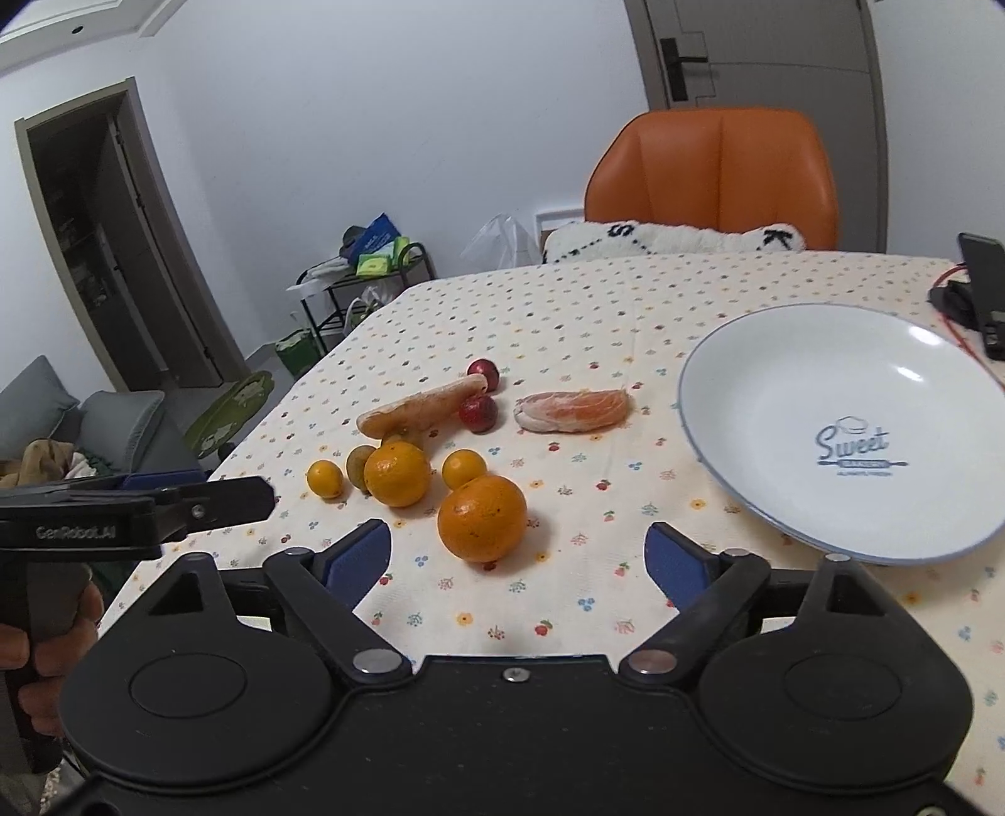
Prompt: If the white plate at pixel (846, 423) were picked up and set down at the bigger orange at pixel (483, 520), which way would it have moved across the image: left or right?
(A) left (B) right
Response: A

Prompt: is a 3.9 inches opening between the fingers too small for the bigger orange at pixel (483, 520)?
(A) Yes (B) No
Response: B

